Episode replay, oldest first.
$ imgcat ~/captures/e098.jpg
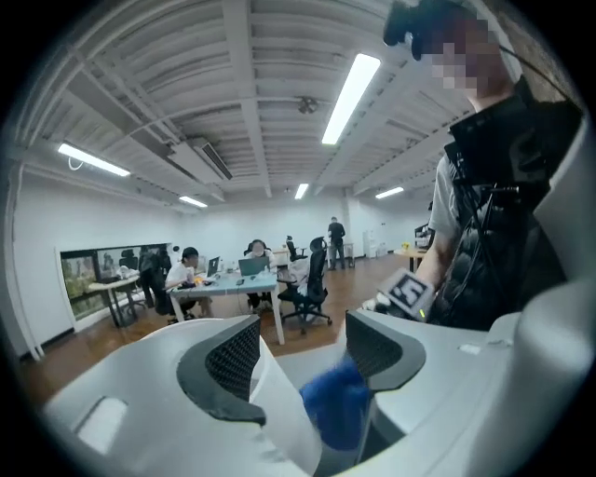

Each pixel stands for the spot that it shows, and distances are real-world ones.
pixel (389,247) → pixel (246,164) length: 18.7ft
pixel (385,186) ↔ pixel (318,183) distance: 8.7ft
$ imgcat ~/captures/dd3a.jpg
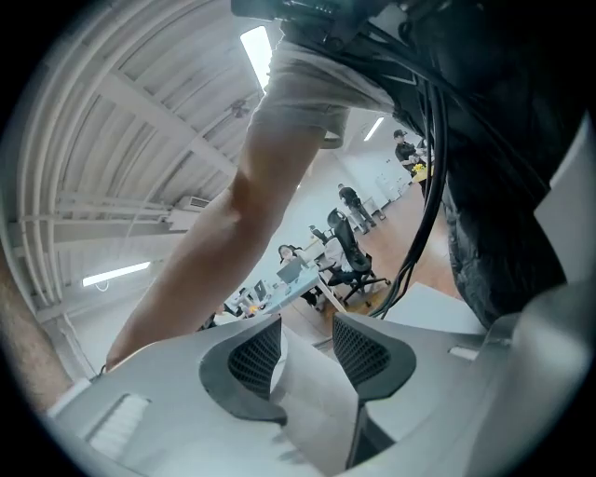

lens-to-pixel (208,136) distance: 4.9ft
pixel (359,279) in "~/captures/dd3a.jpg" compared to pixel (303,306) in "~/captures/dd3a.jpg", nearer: pixel (359,279) in "~/captures/dd3a.jpg"
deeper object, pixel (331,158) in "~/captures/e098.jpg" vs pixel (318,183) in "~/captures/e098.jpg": pixel (318,183) in "~/captures/e098.jpg"
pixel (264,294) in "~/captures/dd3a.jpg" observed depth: 6.2ft
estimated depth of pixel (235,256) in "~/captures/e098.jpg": 14.5ft
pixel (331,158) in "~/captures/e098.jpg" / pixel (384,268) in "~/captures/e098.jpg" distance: 10.5ft
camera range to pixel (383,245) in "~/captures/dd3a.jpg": 8.2ft
